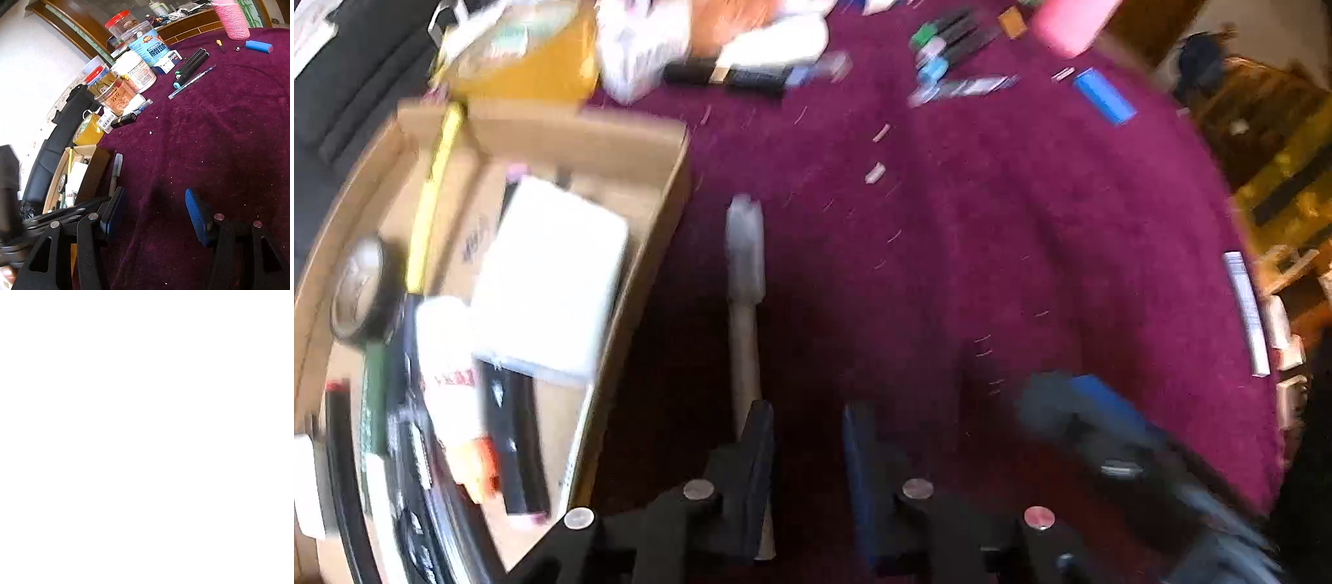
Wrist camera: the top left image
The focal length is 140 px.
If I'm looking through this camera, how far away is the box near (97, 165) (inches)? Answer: 9.4
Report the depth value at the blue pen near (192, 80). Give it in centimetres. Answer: 24.0
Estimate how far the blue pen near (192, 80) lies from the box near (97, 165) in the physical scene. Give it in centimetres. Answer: 24.6
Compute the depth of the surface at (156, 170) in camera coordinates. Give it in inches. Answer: 7.1
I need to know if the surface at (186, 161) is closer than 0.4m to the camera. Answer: yes
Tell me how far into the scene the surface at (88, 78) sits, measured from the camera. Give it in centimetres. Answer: 27.5
